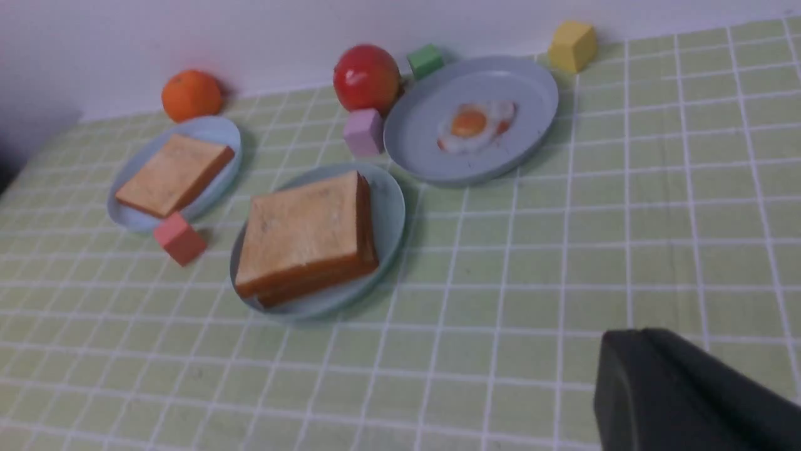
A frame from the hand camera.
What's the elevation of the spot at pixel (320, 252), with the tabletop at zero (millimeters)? 45
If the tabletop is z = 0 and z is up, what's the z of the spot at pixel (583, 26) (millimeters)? 36
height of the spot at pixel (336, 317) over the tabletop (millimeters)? 0
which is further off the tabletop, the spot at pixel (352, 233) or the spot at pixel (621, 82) spot at pixel (352, 233)
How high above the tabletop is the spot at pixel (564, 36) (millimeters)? 35
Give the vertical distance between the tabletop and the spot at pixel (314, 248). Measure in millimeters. 45
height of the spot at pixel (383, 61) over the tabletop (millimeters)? 63
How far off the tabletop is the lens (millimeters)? 383
